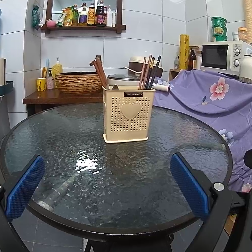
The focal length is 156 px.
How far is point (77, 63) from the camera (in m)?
1.385
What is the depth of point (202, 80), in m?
1.004
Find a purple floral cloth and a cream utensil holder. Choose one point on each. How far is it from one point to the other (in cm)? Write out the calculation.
Purple floral cloth: at (235, 101), depth ≈ 66.2 cm
Cream utensil holder: at (128, 114), depth ≈ 42.6 cm
Gap across the image ≈ 66.7 cm
Depth gap = 66.2 − 42.6 = 23.6 cm
Straight-line distance = √(gap across the image² + depth gap²) = √(66.7² + 23.6²) = 70.8 cm
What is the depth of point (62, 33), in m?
1.281
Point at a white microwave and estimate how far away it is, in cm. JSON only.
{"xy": [222, 57], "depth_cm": 86.1}
